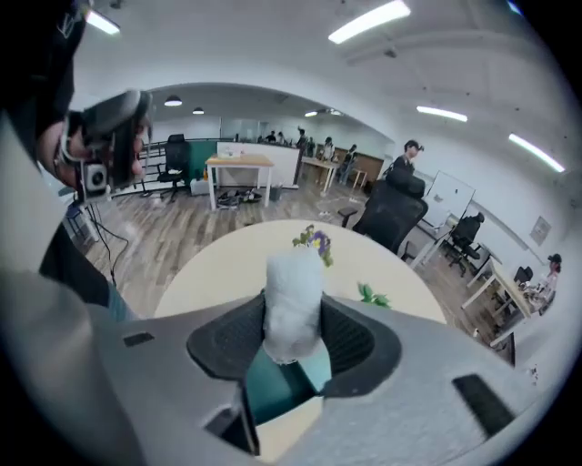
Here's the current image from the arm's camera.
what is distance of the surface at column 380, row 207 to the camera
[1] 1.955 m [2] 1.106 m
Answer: [2] 1.106 m
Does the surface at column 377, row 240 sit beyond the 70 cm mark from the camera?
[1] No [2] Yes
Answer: [2] Yes
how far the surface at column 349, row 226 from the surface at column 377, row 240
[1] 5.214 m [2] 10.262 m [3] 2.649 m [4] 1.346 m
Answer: [4] 1.346 m
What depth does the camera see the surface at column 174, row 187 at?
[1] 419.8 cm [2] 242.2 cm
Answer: [2] 242.2 cm
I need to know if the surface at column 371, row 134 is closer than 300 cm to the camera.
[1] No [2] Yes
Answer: [1] No
